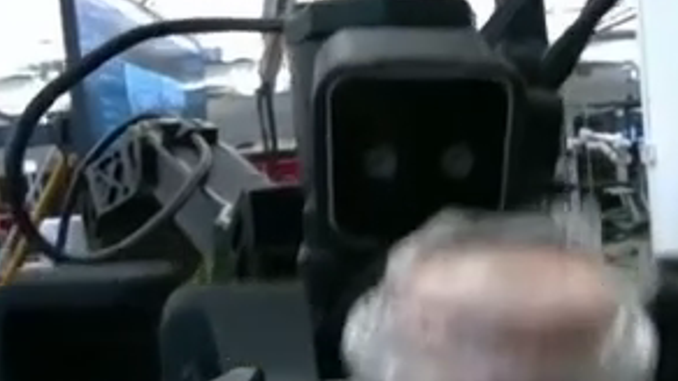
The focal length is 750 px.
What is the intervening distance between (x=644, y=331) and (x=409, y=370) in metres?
0.028

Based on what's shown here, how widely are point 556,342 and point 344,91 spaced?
0.329ft

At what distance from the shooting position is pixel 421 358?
0.081 metres

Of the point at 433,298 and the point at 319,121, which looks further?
the point at 319,121

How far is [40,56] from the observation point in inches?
183.61

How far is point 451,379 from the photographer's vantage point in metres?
0.079

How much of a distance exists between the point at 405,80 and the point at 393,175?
0.072 ft

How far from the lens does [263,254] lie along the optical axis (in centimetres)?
27.4

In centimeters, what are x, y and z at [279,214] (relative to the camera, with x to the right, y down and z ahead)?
(-2.1, 0.9, 27.8)

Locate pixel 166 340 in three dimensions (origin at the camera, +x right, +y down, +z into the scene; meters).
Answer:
(-0.033, 0.029, 0.147)

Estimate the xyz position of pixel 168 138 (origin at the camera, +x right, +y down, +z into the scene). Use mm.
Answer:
(-98, -29, 456)

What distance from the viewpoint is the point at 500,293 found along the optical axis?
0.080 m

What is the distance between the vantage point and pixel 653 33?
3.991 m

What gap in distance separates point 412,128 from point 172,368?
0.073 metres

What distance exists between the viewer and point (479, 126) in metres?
0.173

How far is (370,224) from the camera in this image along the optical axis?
0.178 metres

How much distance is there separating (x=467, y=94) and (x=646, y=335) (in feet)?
0.311

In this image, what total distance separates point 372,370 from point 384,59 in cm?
9.7

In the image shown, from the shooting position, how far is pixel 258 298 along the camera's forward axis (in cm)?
15.1
